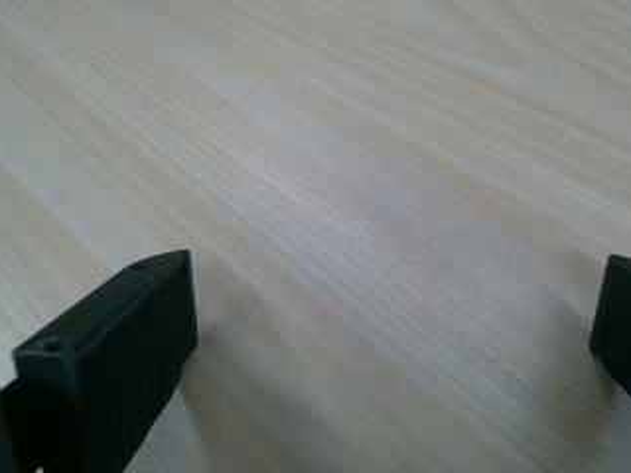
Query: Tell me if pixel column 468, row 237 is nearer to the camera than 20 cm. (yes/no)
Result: Yes
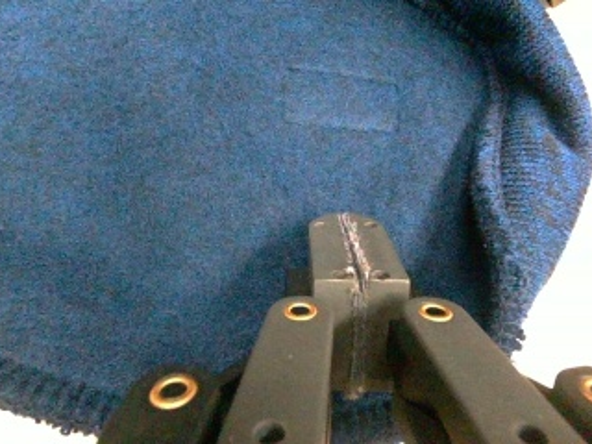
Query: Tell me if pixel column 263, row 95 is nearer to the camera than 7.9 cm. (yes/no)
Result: No
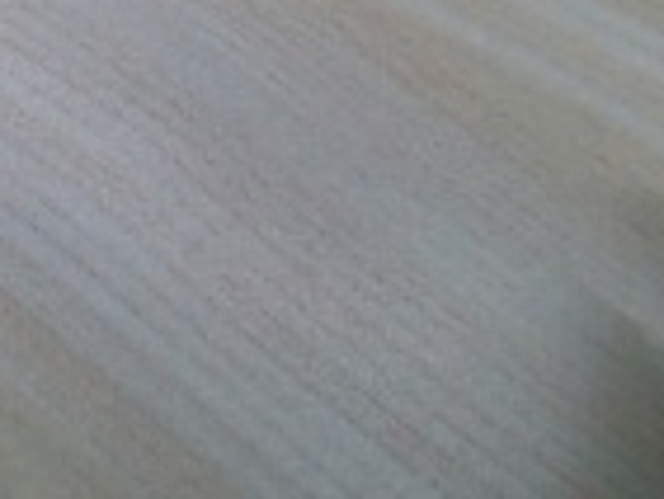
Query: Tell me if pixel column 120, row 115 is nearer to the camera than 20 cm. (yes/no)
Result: Yes
